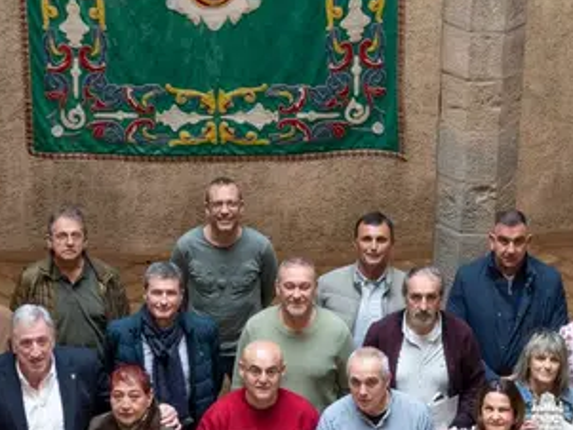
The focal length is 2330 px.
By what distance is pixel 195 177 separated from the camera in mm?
14092

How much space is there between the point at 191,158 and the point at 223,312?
9.79ft

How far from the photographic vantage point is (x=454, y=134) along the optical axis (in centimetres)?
1156

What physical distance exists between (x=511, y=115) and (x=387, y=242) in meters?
1.35

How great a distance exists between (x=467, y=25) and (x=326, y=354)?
2075 mm

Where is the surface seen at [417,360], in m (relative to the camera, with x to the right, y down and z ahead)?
(0.57, 0.63, 10.12)

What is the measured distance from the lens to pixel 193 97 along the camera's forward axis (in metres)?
13.4

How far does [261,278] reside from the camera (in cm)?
1084

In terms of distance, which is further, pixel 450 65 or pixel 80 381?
pixel 450 65

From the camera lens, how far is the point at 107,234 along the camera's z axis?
1431 cm

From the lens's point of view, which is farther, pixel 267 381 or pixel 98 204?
pixel 98 204

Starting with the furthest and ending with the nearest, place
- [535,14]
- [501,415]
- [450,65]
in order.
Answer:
[535,14]
[450,65]
[501,415]

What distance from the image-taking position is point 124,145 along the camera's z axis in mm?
13440

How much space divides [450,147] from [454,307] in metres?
1.19

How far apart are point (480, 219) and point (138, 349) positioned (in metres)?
2.36

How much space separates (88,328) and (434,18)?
13.6 ft

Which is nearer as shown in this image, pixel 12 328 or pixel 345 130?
pixel 12 328

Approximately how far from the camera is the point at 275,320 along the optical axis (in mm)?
10116

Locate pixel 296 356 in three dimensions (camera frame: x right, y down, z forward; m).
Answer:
(0.04, 0.61, 10.06)

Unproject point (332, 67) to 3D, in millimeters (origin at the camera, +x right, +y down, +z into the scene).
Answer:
(259, -834, 13230)

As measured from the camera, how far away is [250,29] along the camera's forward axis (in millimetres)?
13136

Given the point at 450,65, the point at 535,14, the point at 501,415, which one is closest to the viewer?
the point at 501,415

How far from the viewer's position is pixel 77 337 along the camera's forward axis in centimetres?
1045
